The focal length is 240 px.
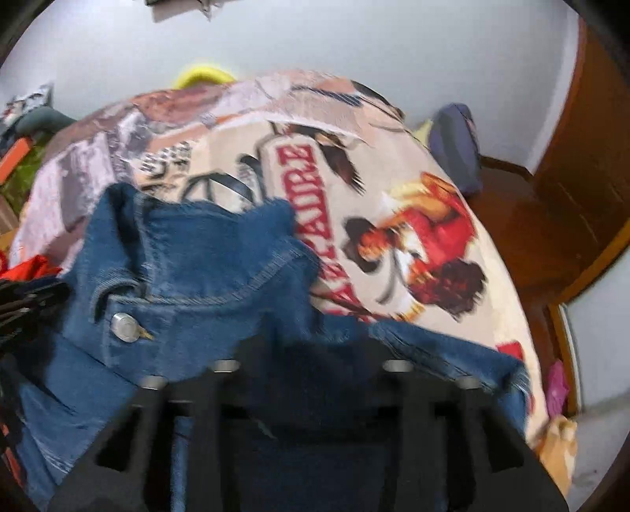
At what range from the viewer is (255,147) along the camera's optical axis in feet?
0.717

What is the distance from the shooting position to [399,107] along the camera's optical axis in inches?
37.22

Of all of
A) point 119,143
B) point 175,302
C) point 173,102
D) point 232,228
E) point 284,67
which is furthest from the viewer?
point 284,67

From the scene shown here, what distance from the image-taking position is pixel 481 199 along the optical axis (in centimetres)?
98.4

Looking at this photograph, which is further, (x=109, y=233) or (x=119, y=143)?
(x=119, y=143)

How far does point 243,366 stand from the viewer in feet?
0.260

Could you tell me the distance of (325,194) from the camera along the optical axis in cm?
21.6

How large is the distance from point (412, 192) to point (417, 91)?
1.052 m

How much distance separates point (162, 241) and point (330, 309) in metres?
0.119

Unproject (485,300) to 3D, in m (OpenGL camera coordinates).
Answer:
(0.177, -0.039, -0.192)

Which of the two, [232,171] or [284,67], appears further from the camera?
[284,67]

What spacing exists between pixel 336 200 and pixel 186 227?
133 millimetres

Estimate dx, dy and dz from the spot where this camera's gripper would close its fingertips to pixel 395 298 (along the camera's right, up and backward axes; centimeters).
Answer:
(7.4, 0.4, -6.8)

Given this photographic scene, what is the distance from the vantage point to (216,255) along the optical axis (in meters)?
0.132

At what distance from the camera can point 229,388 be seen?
69 millimetres

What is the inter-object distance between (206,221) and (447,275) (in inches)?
8.34

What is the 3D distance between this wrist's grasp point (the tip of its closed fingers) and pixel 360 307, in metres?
0.060

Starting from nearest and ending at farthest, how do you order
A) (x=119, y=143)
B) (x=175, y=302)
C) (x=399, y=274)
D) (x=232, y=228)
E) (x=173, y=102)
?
(x=175, y=302), (x=232, y=228), (x=399, y=274), (x=119, y=143), (x=173, y=102)

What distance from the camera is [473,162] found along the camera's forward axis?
0.870m

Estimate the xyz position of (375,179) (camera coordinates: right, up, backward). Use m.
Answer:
(0.069, 0.083, -0.231)

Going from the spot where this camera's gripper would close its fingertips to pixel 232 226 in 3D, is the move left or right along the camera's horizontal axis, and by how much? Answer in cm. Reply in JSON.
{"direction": "left", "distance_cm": 4.8}

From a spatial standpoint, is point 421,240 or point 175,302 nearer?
point 175,302

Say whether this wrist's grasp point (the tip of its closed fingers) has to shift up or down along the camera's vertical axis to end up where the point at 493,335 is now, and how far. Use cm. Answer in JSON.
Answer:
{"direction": "down", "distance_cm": 3.5}

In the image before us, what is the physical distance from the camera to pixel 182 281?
122 mm

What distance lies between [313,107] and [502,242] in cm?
105.1

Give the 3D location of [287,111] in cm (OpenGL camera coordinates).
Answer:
(-2.3, 17.6, -24.6)

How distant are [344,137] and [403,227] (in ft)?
0.391
